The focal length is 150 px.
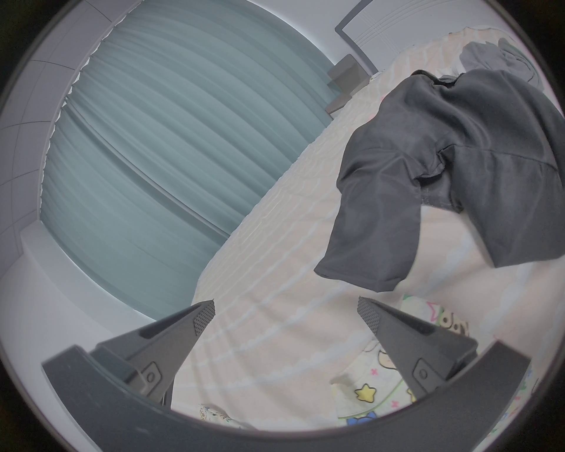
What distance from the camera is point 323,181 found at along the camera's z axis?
42.3 centimetres

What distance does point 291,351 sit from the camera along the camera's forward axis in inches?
7.38

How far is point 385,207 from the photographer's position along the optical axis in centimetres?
15.6

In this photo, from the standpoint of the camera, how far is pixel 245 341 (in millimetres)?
270

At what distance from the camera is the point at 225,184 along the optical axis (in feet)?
3.52

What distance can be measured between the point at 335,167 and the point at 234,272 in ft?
1.65

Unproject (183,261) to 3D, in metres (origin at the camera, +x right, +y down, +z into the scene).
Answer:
(-0.897, 0.326, 1.219)

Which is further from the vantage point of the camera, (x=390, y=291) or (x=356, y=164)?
(x=356, y=164)

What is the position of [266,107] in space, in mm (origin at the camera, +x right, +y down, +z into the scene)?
(-112, -855, 928)

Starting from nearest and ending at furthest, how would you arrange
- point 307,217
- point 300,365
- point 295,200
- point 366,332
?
point 366,332, point 300,365, point 307,217, point 295,200

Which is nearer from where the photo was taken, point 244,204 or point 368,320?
point 368,320

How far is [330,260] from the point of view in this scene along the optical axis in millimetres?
210

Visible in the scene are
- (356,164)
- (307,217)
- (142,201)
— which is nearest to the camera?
(356,164)

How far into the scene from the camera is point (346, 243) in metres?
0.20

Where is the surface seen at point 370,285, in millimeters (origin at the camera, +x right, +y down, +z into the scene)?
(100, 68, 151)

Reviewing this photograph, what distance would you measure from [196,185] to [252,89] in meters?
0.82

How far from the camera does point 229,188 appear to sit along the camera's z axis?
3.587ft

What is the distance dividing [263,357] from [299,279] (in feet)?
0.52

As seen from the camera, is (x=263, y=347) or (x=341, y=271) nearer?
(x=341, y=271)

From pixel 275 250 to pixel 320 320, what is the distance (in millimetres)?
237

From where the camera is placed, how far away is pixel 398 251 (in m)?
0.14

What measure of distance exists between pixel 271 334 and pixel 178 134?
1.27 metres

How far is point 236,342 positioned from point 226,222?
3.303 ft
